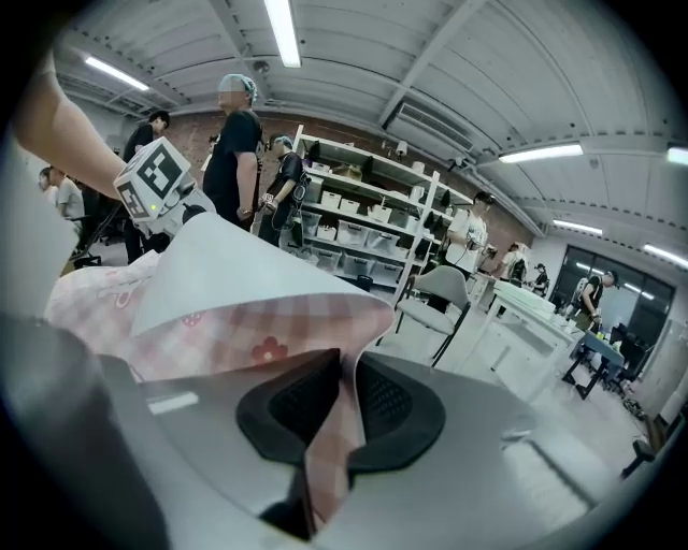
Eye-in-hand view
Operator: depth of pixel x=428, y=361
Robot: 4.1 feet
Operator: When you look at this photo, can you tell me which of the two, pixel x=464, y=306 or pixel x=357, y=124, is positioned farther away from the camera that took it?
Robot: Pixel x=357, y=124
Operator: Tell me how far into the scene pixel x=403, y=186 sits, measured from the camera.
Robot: 8.5 feet
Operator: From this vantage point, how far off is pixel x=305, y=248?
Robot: 6.8 feet
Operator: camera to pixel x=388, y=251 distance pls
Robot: 7.5 feet
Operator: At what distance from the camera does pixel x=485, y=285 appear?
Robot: 9.5 feet
